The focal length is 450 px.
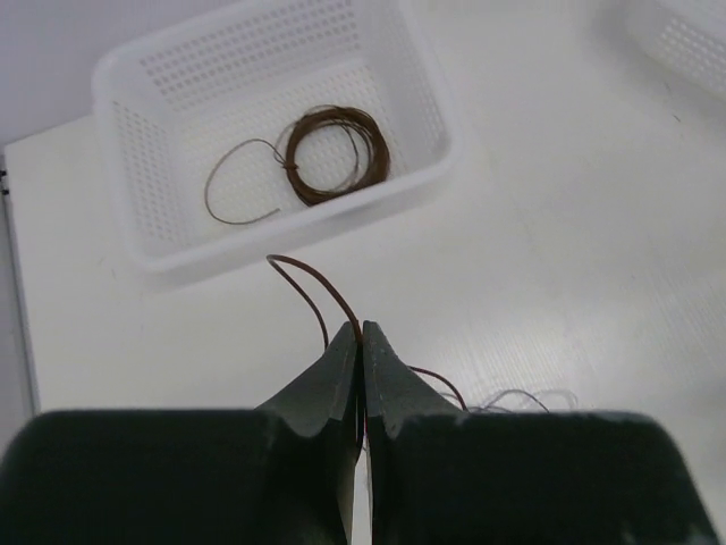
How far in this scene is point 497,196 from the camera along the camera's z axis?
1.677 ft

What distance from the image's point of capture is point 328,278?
0.509 meters

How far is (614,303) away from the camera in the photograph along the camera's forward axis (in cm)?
47.2

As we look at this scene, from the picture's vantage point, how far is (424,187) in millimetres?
522

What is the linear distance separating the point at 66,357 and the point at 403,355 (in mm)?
397

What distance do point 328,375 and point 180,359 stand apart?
0.463m

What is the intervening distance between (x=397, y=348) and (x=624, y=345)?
9.33 inches

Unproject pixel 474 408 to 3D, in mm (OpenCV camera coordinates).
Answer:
(113, 134, 462)

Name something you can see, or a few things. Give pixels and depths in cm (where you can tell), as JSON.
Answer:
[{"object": "brown strand", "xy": [326, 282]}, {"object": "white basket", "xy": [284, 243], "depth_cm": 52.4}]

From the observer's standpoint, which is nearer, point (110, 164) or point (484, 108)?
point (110, 164)

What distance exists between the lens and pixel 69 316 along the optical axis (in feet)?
1.747

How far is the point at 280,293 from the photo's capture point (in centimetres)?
51.1

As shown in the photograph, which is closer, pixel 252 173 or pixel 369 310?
pixel 369 310

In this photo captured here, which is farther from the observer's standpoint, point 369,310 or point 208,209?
point 208,209

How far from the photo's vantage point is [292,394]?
0.086 metres

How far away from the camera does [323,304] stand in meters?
0.503

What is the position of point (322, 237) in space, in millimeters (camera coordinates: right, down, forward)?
(-50, -49, 521)

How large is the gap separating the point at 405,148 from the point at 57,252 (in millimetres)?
452
